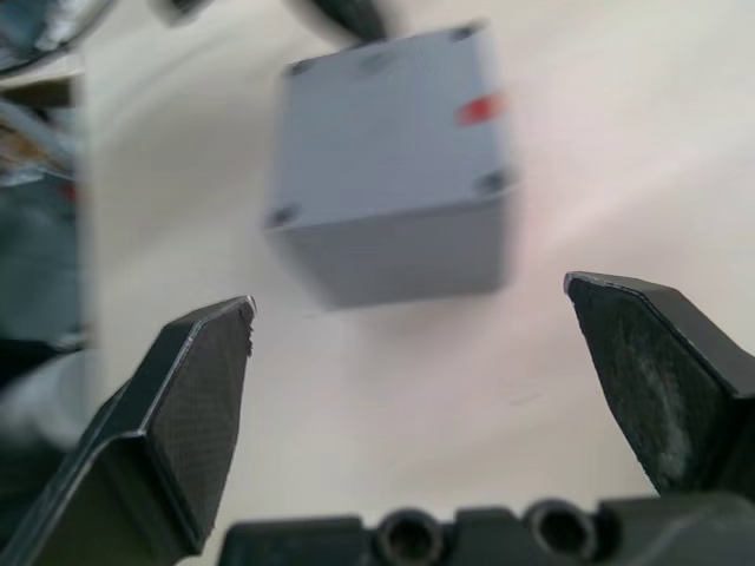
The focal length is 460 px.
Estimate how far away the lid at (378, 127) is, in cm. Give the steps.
Real span ~ 6.5 cm
Opposite edges: (280, 141), (495, 112)
Span in pixels = sqrt((495 - 280)**2 + (141 - 112)**2) = 217 px
Distance from the camera = focal length * real span / span in pixels = 460 * 6.5 / 217 = 13.8 cm
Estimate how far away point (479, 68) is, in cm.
14.2
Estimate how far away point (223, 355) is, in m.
0.085
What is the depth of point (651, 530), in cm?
4.4
